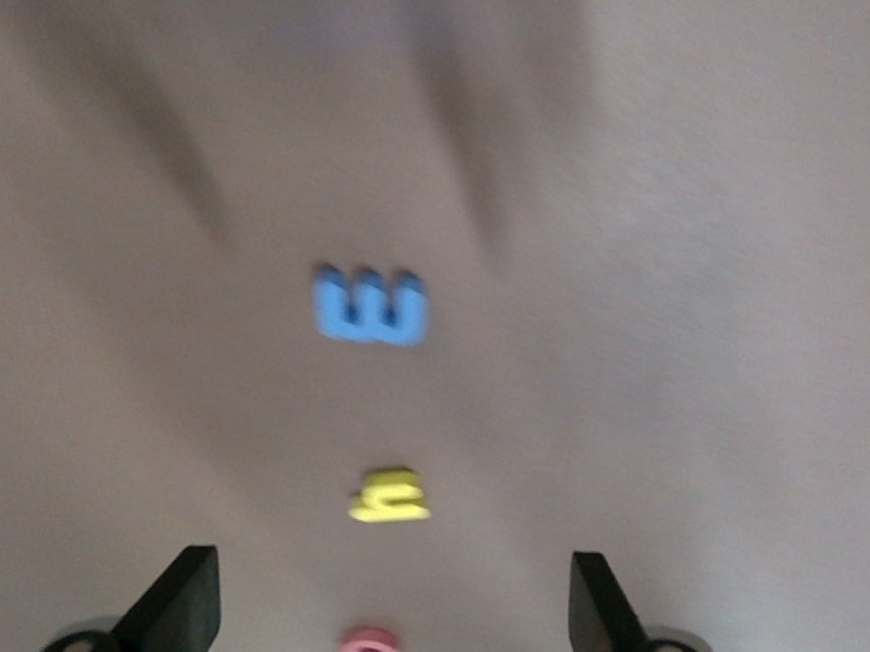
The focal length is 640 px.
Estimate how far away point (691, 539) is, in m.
0.29
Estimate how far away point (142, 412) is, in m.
0.27
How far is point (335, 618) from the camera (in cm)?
36.5
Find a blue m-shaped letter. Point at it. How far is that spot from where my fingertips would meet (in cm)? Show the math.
Where the fingertips would meet: pixel (395, 585), depth ~ 16.4 cm
Blue m-shaped letter: pixel (358, 316), depth ~ 23.1 cm
Ahead = object depth - fingertip depth = 23.1 - 16.4 = 6.7 cm
Right of the fingertips ~ -1.7 cm
Down from the fingertips ~ -7.2 cm
Total distance = sqrt(ahead**2 + right**2 + down**2) = sqrt(6.7**2 + (-1.7)**2 + (-7.2)**2) = 10.0 cm
